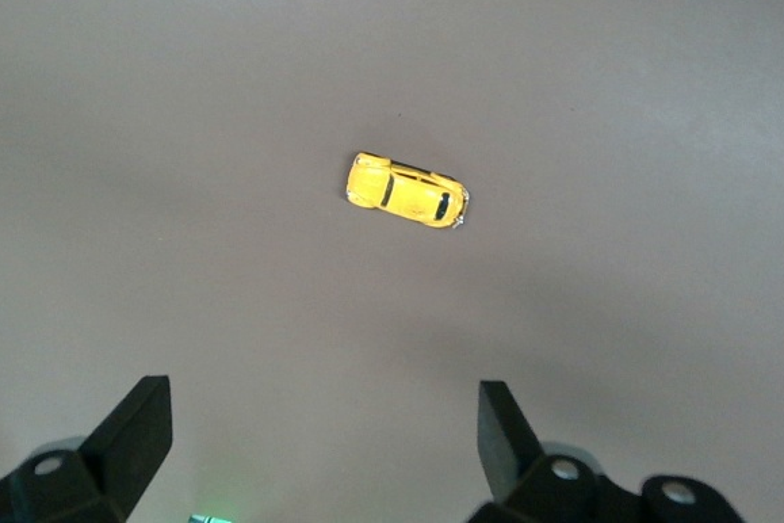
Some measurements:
Prompt: How far from the tips of my gripper is the car near (408, 189)? In centimetres, please.
Response: 30.4 cm

